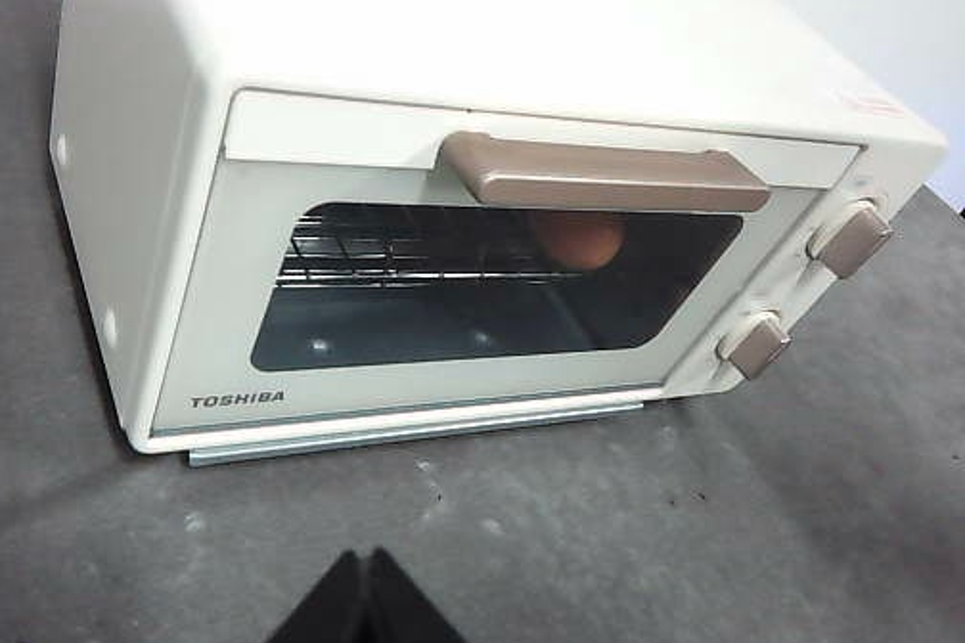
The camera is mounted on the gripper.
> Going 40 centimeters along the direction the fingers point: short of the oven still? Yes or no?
No
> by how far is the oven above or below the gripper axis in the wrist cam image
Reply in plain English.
From the hand camera's perspective, the oven is offset from the gripper centerline by 2.6 centimeters up.
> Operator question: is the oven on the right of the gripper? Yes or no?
Yes
